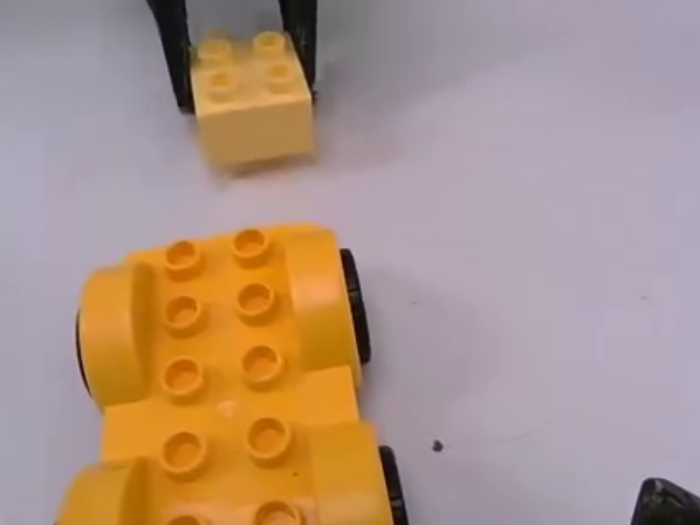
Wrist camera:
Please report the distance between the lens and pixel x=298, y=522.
10.7 cm
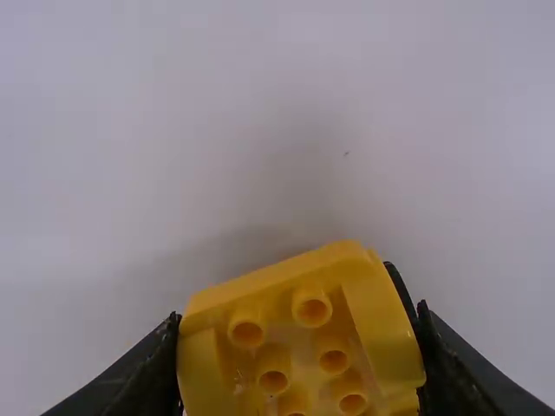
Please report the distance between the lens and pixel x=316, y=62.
10.4 cm
